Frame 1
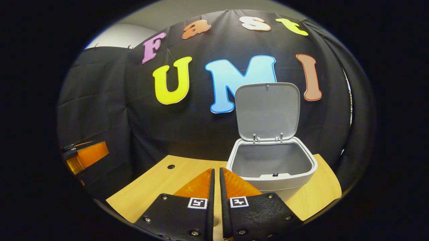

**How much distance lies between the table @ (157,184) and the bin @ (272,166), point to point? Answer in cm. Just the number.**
57.1

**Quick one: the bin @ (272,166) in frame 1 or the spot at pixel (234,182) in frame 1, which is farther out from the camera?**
bin @ (272,166) in frame 1

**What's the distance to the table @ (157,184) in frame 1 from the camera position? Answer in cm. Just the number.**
43.7

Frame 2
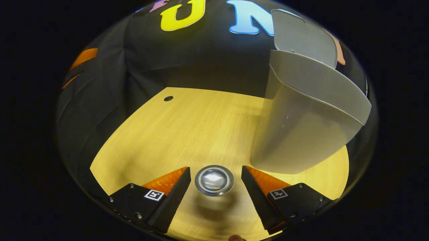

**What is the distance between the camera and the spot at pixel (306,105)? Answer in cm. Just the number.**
8.7

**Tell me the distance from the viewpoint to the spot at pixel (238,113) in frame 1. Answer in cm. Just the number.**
30.5

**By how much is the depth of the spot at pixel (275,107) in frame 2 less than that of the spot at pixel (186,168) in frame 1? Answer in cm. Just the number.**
46.3

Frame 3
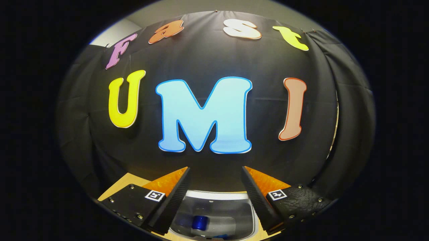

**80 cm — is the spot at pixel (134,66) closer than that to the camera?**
yes

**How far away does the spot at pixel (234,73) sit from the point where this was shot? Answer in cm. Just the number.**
33.3

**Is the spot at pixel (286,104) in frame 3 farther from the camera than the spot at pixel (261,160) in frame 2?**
yes

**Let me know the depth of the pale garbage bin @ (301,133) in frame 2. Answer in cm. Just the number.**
11.8

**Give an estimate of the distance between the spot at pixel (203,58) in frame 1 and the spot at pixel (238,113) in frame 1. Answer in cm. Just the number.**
41.8

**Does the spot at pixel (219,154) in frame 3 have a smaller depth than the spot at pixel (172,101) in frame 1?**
yes

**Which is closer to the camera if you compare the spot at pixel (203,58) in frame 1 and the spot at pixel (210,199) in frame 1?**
spot at pixel (210,199) in frame 1

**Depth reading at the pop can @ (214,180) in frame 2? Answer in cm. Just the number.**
12.6

